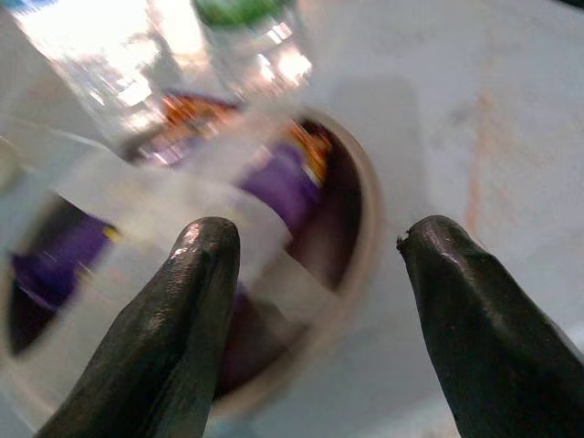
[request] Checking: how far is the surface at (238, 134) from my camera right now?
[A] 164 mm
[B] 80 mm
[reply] A
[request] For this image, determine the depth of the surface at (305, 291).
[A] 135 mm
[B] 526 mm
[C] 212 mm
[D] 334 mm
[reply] A
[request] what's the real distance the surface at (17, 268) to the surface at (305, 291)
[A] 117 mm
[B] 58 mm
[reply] A
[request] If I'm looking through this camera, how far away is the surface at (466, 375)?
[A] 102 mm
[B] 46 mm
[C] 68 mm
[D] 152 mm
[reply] C
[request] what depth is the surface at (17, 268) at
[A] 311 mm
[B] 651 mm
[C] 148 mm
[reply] C
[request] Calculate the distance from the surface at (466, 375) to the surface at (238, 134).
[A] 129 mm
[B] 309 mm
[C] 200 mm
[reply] A
